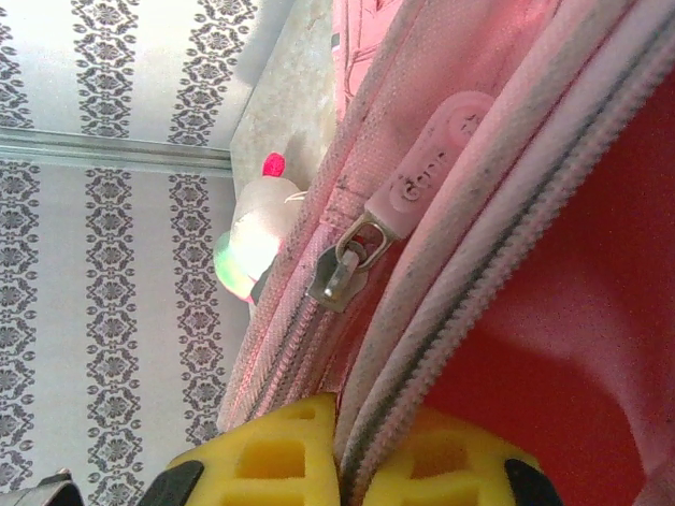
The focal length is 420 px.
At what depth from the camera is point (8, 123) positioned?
645mm

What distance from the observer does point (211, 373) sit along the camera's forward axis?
70.0 cm

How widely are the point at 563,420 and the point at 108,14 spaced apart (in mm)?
616

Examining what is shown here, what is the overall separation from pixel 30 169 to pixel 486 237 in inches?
32.10

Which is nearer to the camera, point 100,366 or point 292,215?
point 292,215

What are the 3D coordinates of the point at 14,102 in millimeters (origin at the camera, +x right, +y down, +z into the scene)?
(-469, -219, 609)

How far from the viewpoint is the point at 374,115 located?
0.277ft

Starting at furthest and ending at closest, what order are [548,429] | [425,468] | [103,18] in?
[103,18] → [548,429] → [425,468]

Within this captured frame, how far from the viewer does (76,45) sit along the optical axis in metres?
0.540

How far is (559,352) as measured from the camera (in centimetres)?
12.0

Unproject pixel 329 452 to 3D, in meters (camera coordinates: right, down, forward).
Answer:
(-0.001, 0.031, 0.066)

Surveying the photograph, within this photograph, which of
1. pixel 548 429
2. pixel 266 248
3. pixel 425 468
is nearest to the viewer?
pixel 425 468

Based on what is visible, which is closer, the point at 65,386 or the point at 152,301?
the point at 65,386

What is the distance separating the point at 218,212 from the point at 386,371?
2.565 ft

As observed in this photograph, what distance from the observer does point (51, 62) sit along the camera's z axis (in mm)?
558

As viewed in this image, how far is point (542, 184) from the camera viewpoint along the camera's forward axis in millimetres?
61

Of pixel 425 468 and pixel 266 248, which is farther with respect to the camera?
pixel 266 248

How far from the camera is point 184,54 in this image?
58.3cm

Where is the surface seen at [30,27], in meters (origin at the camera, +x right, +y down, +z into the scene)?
(-0.369, -0.272, 0.506)

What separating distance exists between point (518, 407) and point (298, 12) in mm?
518

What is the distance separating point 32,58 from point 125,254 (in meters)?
0.302

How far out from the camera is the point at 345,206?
85 millimetres

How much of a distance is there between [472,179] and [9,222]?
0.778 m
